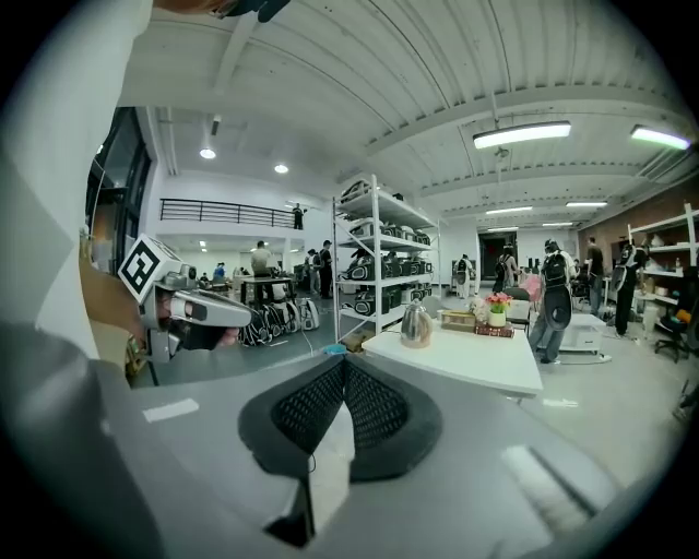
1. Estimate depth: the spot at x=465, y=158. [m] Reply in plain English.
2.05m.
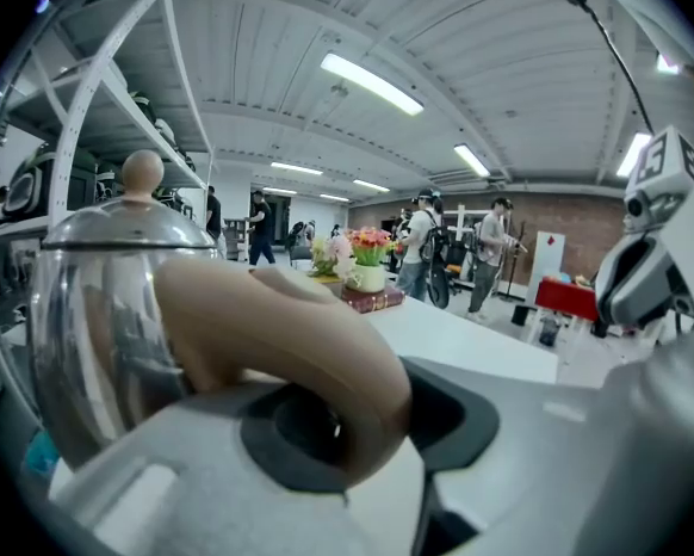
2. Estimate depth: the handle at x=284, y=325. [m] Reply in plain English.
0.06m.
